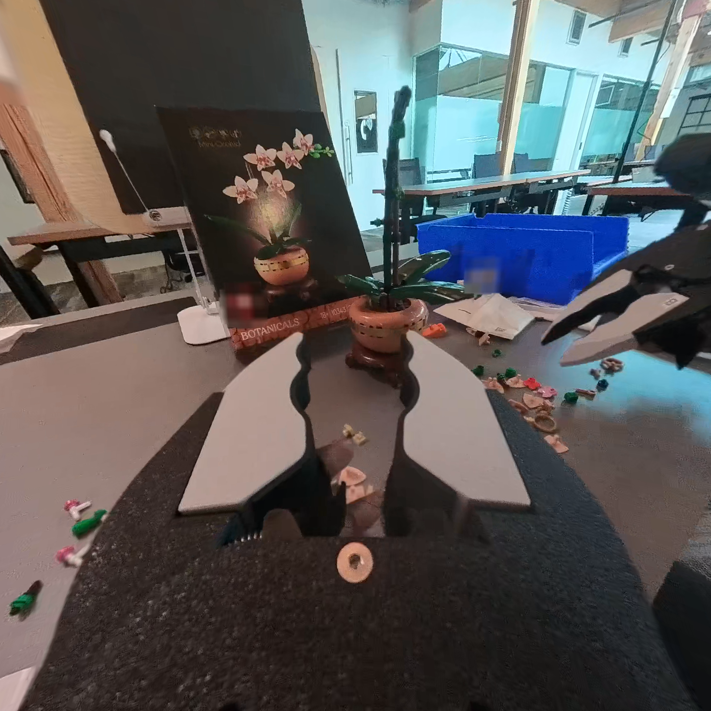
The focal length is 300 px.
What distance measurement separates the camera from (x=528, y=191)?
9.552ft

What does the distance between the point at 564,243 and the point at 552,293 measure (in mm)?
73

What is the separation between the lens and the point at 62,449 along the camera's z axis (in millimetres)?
256

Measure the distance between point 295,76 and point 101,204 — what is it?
30.4cm

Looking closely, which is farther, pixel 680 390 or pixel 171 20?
pixel 171 20

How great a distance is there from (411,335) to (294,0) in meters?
0.55

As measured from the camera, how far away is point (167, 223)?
36.3cm

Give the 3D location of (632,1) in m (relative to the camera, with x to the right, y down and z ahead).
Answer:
(4.113, -5.258, 4.433)

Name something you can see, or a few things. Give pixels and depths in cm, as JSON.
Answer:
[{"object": "grey table", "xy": [96, 404], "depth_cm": 30.9}, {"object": "dark picture box", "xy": [269, 215], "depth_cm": 34.2}, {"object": "tan brick-built flower pot", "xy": [386, 327], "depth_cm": 27.8}, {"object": "blue bin", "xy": [519, 257], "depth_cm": 45.5}, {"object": "tall dark stem", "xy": [392, 192], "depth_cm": 23.8}]

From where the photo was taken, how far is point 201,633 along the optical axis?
0.139 feet

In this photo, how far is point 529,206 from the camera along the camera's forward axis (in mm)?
3363

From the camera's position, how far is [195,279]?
1.514ft

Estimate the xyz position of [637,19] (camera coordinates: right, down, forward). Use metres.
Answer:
(4.249, -5.069, 4.495)

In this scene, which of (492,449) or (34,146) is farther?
(34,146)

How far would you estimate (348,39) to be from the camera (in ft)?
13.48

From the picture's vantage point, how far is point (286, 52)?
15.77 inches

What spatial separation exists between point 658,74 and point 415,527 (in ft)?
25.95
